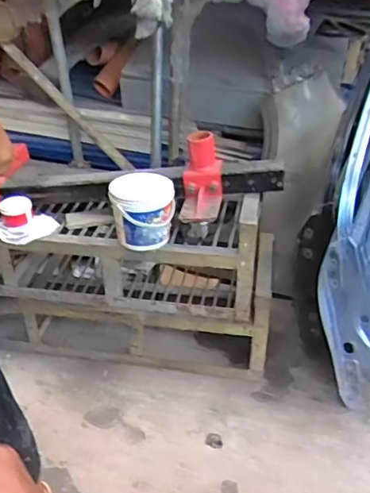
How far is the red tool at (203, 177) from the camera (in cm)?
171.0
